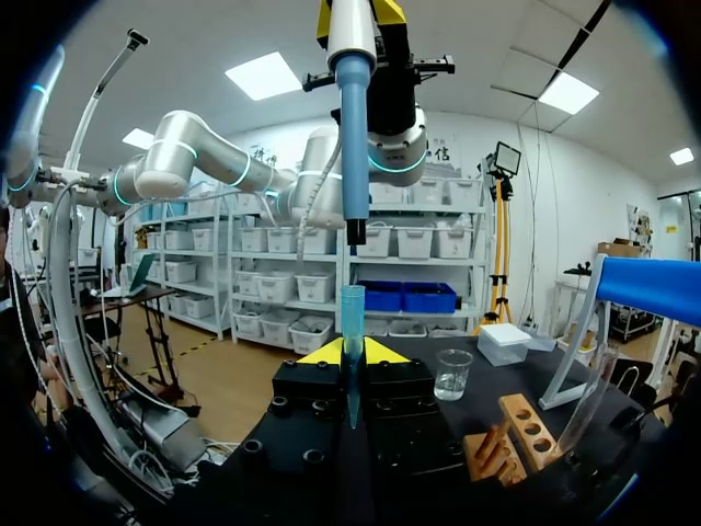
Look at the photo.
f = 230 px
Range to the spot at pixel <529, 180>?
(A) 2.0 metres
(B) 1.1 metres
(A)

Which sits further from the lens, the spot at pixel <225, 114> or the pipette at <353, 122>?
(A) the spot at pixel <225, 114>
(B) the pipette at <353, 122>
(A)

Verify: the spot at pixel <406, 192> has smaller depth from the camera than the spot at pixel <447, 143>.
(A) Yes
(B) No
(A)

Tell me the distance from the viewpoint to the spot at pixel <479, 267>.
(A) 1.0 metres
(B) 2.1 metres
(B)

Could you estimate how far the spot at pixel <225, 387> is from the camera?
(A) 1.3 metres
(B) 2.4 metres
(A)

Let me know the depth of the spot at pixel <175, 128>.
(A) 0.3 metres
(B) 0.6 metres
(A)

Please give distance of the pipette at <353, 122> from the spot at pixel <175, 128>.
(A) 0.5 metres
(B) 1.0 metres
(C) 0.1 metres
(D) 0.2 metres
(A)

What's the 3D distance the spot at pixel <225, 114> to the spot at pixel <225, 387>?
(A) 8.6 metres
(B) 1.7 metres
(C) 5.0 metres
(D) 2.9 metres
(D)

